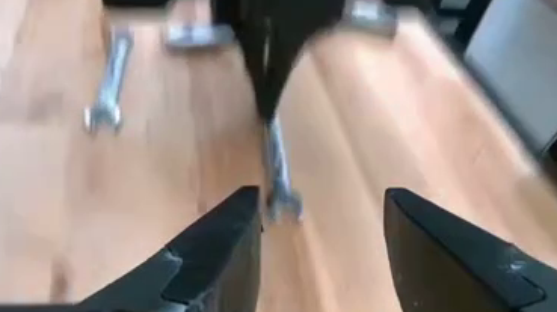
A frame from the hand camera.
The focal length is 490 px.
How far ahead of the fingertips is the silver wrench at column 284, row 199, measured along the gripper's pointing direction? About 15 centimeters
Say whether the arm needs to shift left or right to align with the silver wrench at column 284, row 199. Left
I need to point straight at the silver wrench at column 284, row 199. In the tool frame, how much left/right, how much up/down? Left by 1 centimeter, down by 8 centimeters
